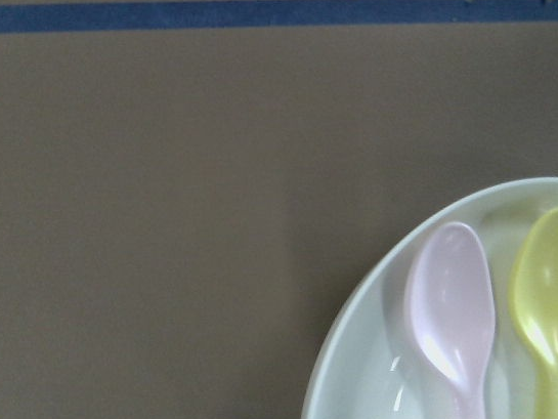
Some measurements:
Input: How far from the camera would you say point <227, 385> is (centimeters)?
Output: 18.3cm
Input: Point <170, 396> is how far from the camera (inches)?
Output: 7.1in
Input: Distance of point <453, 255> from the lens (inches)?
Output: 6.8in
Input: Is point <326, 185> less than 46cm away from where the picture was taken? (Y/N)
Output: Y
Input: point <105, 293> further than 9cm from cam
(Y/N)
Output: Y
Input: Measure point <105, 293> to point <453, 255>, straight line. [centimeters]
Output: 12.8cm
